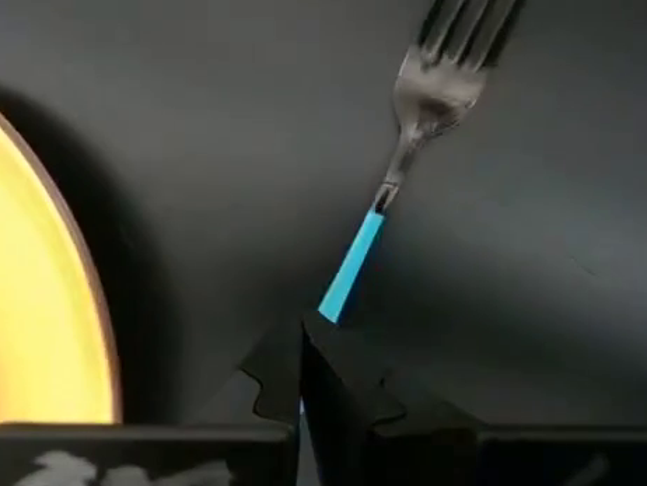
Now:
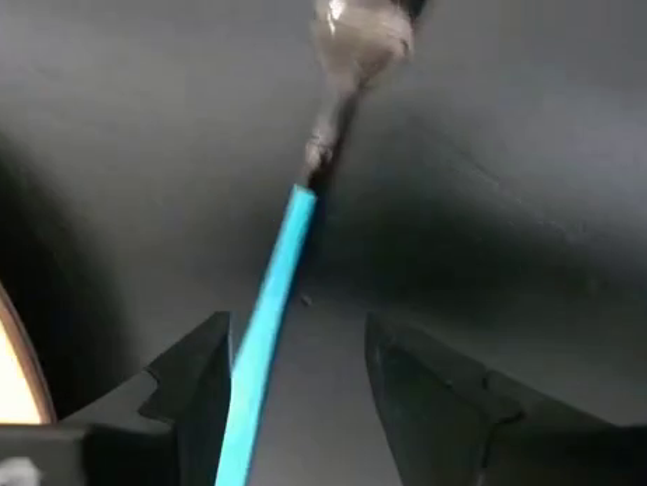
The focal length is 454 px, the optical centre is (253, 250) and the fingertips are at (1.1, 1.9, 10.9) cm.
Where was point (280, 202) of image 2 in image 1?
[347, 230]
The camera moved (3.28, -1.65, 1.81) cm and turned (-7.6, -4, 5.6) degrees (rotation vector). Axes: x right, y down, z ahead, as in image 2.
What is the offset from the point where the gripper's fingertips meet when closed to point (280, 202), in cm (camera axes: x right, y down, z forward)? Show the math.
Same point in image 1: (347, 230)
Lens distortion: small
With the camera's turn undone = (347, 230) rotated by (7.6, 4, -5.6) degrees = (377, 157)
Parallax in x = 377 - 280 = 97 px
Pixels from centre = 377 - 253 = 124 px
Depth = (focal length * move right - pixels from centre * move ahead) / parallax = (454 * 3.28 - 124 * 1.81) / 97 = (1489.12 - 224.44) / 97 = 1264.68 / 97 = 13.0 cm
Right of the camera = (x - centre x) * depth / focal length = (280 - 253) * 13.0 / 454 = 0.8 cm
Down from the camera = (y - centre y) * depth / focal length = (202 - 250) * 13.0 / 454 = -1.4 cm
From the fingertips = (right, down, depth) - fingertips = (0.8, -1.4, 13.0) - (1.1, 1.9, 10.9) = (-0.3, -3.3, 2.1) cm
If I closed now, would that point be between the fingertips? no
